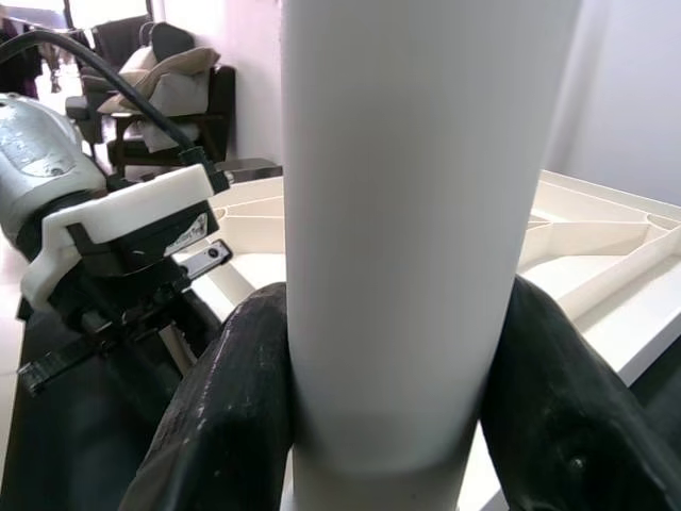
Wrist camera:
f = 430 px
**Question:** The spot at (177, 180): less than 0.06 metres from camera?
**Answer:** No

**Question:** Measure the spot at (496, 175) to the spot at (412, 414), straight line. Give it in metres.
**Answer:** 0.036 metres

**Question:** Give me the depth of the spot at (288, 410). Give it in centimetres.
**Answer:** 6.8 centimetres

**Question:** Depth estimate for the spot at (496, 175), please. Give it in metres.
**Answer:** 0.055 metres

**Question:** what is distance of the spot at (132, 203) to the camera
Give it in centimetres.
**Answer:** 13.6 centimetres

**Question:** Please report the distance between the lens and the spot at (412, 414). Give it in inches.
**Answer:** 2.5 inches

